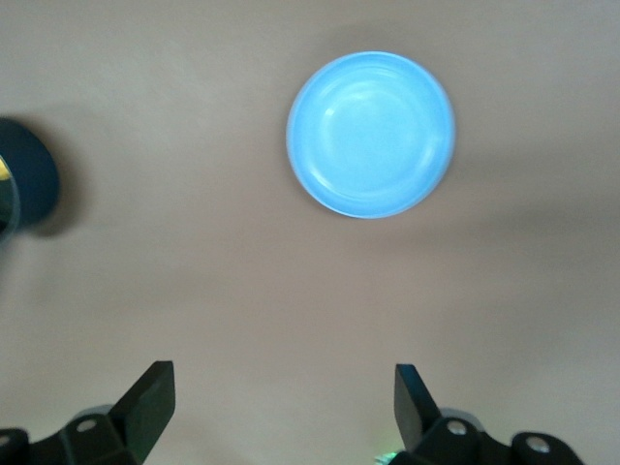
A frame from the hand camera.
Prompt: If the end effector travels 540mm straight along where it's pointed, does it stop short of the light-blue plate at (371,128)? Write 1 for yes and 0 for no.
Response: 0

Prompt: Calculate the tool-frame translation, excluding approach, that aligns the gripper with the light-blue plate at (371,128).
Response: 3.5in right and 6.1in up.

